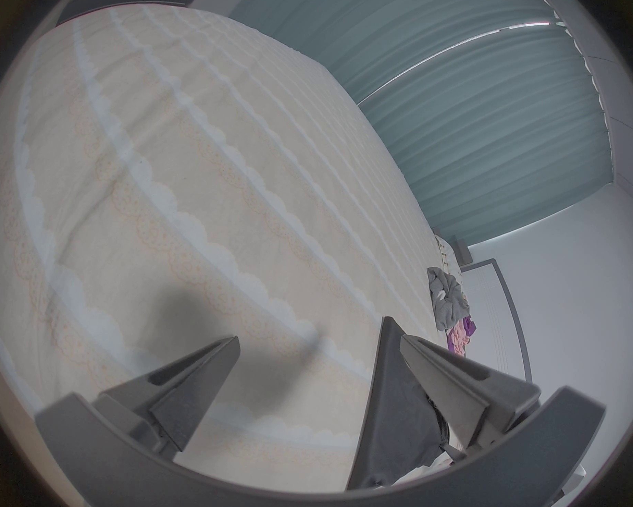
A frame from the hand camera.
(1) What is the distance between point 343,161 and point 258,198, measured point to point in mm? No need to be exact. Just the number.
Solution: 235
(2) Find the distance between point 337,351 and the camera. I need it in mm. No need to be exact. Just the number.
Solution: 159
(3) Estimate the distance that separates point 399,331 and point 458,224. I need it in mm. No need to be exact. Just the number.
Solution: 1803
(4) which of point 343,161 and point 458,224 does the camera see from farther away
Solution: point 458,224
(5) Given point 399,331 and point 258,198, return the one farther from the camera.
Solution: point 399,331
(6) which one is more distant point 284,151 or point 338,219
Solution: point 338,219
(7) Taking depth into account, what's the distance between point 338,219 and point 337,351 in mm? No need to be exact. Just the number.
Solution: 160
